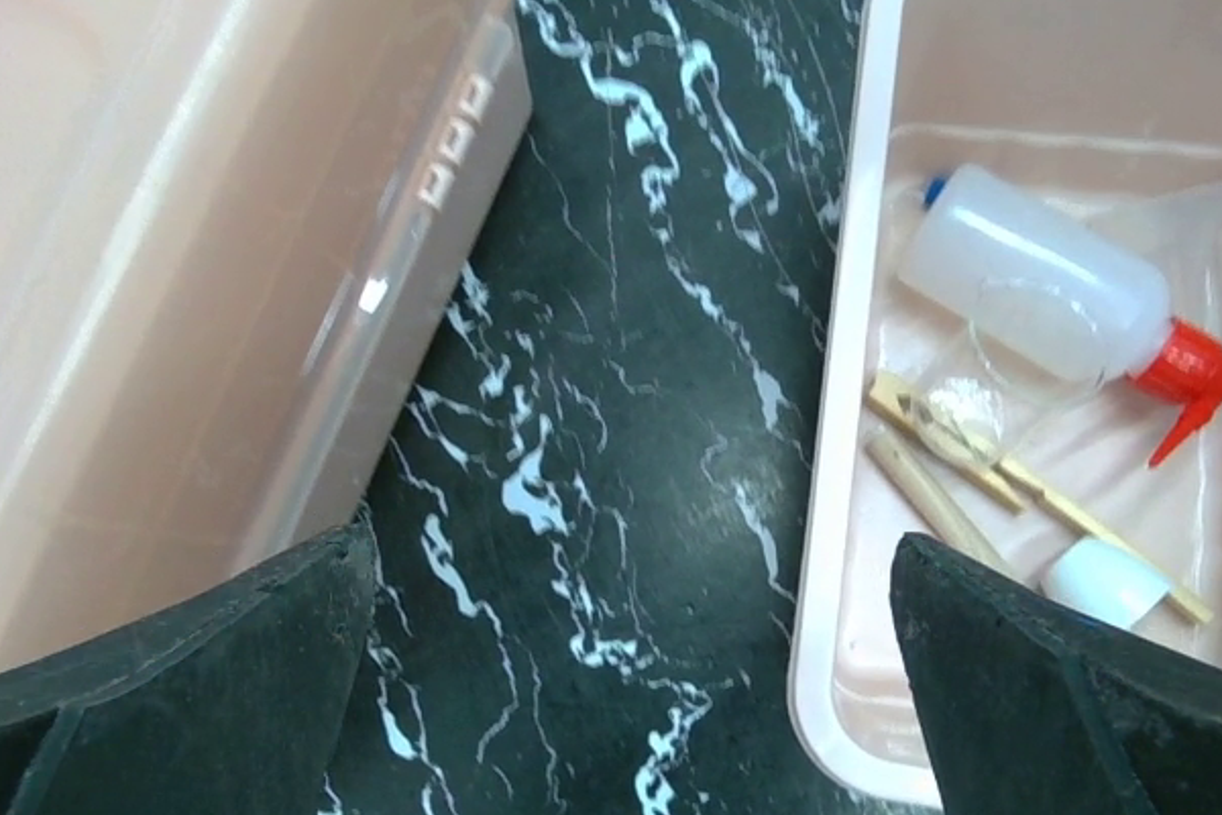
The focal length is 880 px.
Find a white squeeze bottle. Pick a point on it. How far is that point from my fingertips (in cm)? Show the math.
Where the fingertips would meet: pixel (627, 547), depth ≈ 14.9 cm
White squeeze bottle: pixel (996, 245), depth ≈ 37.3 cm
Ahead = object depth - fingertip depth = 37.3 - 14.9 = 22.4 cm
Right of the fingertips ≈ 15.3 cm
Down from the fingertips ≈ -10.1 cm
Total distance = √(ahead² + right² + down²) = √(22.4² + 15.3² + (-10.1)²) = 28.9 cm
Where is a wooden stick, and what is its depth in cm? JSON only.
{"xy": [935, 506], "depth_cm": 40.2}
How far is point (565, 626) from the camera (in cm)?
42.0
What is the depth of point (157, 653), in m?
0.09
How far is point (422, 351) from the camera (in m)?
0.43
